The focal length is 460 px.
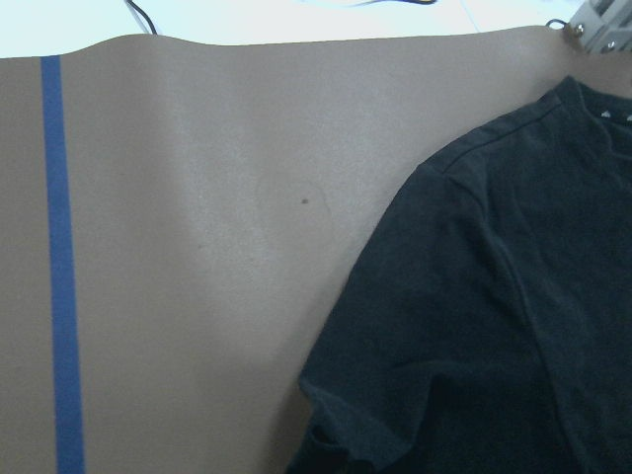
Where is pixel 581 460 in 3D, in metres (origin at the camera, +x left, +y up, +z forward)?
(-0.125, -0.104, 0.216)

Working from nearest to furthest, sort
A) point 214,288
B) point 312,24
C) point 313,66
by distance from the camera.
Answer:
point 214,288, point 313,66, point 312,24

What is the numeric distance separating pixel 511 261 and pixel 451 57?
0.520ft

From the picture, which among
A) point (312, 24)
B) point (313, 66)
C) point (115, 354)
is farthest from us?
point (312, 24)

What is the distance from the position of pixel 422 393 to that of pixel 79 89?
0.792 feet

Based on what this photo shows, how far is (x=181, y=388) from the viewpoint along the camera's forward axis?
0.20 metres

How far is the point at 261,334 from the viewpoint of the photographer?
216mm

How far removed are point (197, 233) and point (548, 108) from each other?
9.67 inches

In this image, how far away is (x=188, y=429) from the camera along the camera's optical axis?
192 mm

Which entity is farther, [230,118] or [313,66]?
[313,66]

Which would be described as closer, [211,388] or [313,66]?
[211,388]

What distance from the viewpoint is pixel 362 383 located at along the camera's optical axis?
21.1cm

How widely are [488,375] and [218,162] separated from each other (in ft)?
0.58

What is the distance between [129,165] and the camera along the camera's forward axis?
24.0 cm

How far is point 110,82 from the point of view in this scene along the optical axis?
25.9 centimetres

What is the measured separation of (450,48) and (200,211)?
21.8 centimetres

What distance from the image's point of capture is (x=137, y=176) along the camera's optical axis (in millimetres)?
238

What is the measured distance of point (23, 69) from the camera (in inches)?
9.95

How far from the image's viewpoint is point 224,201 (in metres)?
0.24

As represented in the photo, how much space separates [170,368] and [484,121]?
0.804 ft

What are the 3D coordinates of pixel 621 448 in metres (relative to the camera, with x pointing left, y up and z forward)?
(-0.148, -0.102, 0.221)

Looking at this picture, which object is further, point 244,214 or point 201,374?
point 244,214

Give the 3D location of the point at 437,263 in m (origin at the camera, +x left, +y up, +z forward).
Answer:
(-0.065, -0.013, 0.247)
